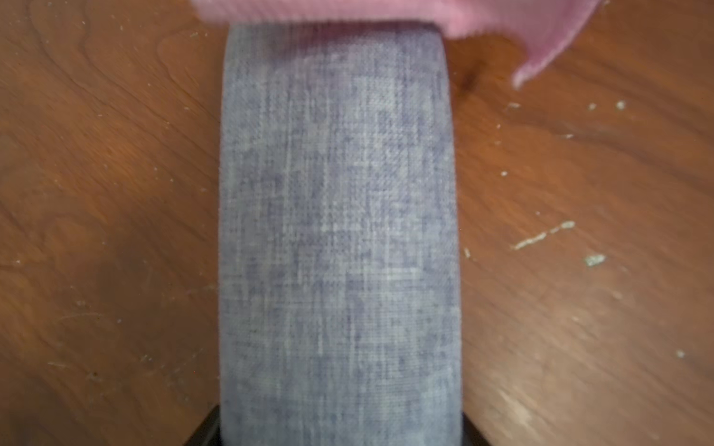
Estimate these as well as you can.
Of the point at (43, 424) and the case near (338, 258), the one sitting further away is the point at (43, 424).
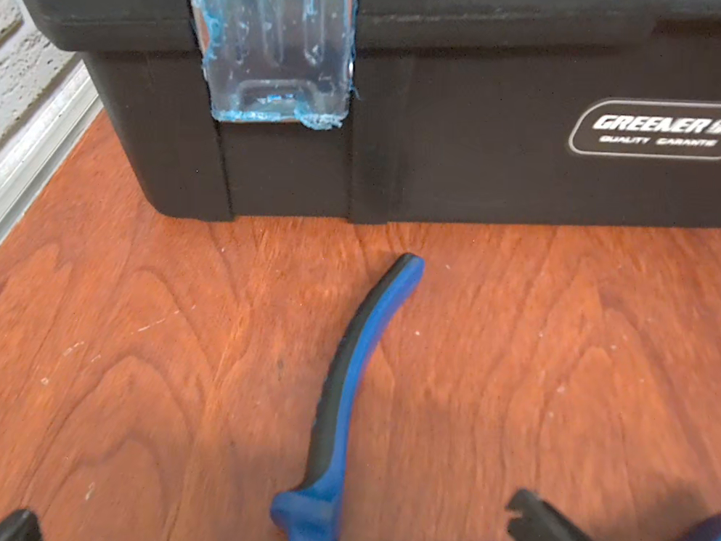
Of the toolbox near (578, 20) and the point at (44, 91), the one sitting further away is the point at (44, 91).
